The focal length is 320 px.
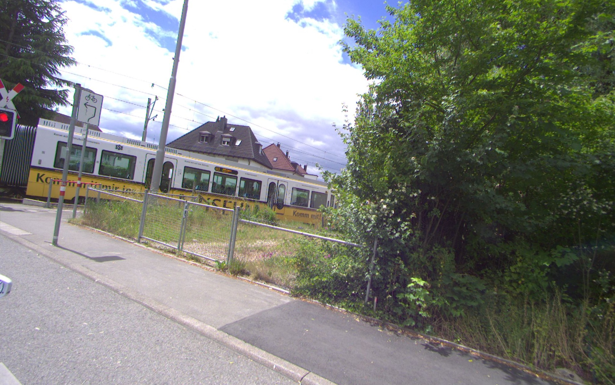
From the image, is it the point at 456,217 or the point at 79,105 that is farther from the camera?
the point at 79,105

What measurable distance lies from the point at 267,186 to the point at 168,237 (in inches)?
606

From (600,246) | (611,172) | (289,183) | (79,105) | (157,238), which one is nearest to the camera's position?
(611,172)

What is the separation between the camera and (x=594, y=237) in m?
4.54

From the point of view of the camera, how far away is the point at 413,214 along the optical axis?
15.5 feet

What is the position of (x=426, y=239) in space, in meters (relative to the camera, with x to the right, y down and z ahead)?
(1.79, 0.56, 4.78)

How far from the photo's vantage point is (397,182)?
4670 mm

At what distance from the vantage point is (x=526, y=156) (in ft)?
17.5

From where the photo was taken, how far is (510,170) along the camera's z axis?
4224 mm

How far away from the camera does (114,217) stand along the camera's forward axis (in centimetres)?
857

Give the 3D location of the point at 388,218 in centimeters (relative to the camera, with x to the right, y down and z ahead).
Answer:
(120, 25, 474)

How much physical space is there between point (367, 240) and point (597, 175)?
3.21 m

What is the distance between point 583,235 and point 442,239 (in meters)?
1.91

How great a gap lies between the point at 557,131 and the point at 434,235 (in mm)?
2000

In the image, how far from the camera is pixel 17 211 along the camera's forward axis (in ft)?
33.8

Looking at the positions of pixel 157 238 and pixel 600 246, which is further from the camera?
pixel 157 238

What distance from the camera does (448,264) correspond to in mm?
4416

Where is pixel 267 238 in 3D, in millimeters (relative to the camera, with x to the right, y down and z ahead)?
(-1432, 1228, 10905)

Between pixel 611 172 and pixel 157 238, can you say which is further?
pixel 157 238

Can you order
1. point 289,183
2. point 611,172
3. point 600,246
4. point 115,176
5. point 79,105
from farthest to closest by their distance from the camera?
point 289,183, point 115,176, point 79,105, point 600,246, point 611,172

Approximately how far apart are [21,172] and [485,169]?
17.4m

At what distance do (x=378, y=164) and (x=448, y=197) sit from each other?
124 cm

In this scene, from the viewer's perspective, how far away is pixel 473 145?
4.78 m
